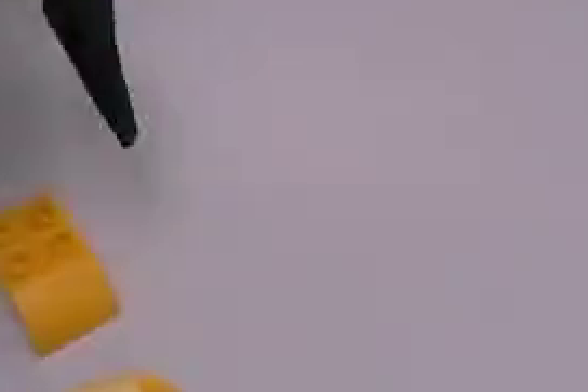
Query: Am I right that the block at (35, 254) is wider than 3 inches? Reply YES or NO.
Result: NO
